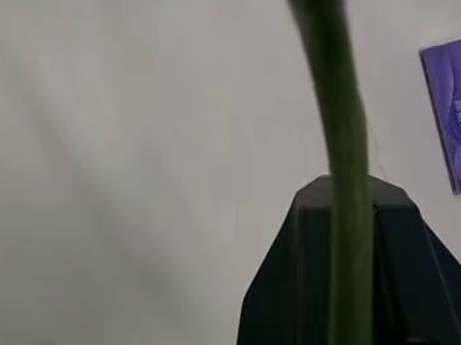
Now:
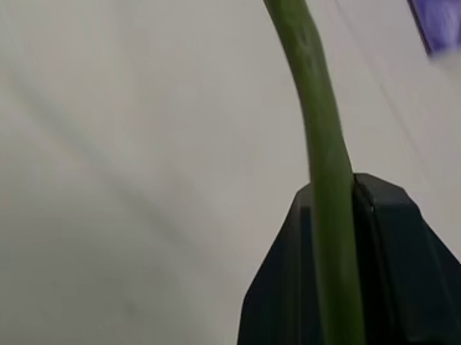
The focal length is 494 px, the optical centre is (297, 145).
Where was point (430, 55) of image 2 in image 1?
[455, 193]
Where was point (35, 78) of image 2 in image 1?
[132, 232]
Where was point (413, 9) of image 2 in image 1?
[444, 152]
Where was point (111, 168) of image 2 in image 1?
[169, 297]
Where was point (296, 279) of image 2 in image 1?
on the gripper
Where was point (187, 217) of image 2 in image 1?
[215, 336]
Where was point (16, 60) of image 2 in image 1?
[123, 219]
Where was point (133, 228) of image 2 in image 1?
[176, 343]
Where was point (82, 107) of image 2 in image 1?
[158, 252]
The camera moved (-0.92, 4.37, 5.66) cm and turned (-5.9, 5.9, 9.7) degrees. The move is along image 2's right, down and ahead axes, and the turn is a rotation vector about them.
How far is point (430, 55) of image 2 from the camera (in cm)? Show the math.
Match in image 1: (455, 193)
Lens distortion: small
Without the rotation = (455, 193) rotated by (5.9, -5.9, -9.7) degrees = (402, 119)
Disparity in y = 119 - 55 = 64 px
Pixels from centre = 119 - 145 = -26 px
Depth = (focal length · move down - pixels from centre · move ahead) / disparity = (494 · 4.37 - (-26) · 5.66) / 64 = (2158.78 - (-147.16)) / 64 = 2305.94 / 64 = 36.0 cm
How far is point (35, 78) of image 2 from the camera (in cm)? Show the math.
Match in image 1: (132, 232)
Lens distortion: small
Without the rotation = (132, 232) rotated by (5.9, -5.9, -9.7) degrees = (90, 214)
Disparity in y = 214 - 78 = 136 px
Pixels from centre = 214 - 145 = 69 px
Depth = (focal length · move down - pixels from centre · move ahead) / disparity = (494 · 4.37 - 69 · 5.66) / 136 = (2158.78 - 390.54) / 136 = 1768.24 / 136 = 13.0 cm
